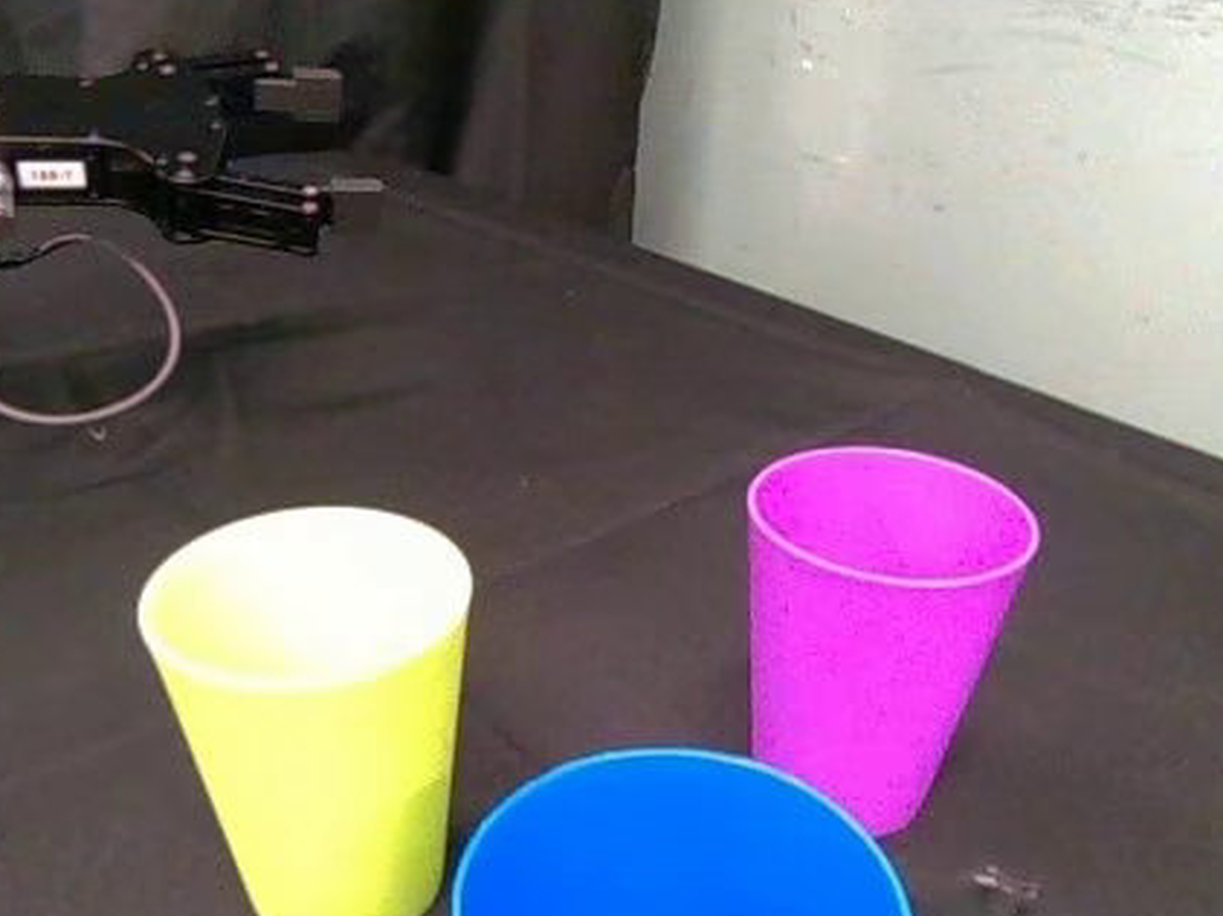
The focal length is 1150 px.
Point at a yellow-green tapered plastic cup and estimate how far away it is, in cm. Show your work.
Location: (302, 630)
Opposite edges: (269, 513), (430, 905)
Apparent size = √((430 − 269)² + (905 − 513)²) = 424 px
True size ≈ 9.3 cm
Depth = focal length × true size / apparent size = 1150 × 9.3 / 424 = 25.2 cm
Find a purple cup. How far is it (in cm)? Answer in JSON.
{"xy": [888, 552], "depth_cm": 29.4}
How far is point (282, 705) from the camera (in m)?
0.198
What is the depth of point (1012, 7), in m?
0.735
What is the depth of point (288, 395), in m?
0.502
